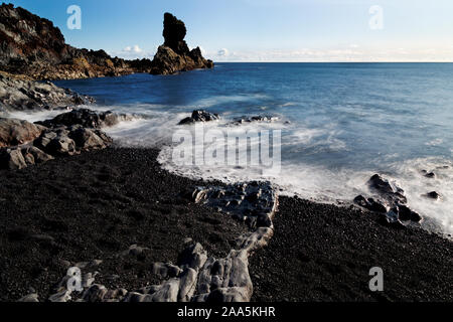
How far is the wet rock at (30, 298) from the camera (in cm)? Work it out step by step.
Endpoints: (18, 299), (39, 299)
Real size ≈ 37.5 cm
Size in pixels = 39 - 18 = 21 px
Focal length ≈ 260 px
Distance = focal length × real size / size in pixels = 260 × 37.5 / 21 = 464.3 cm
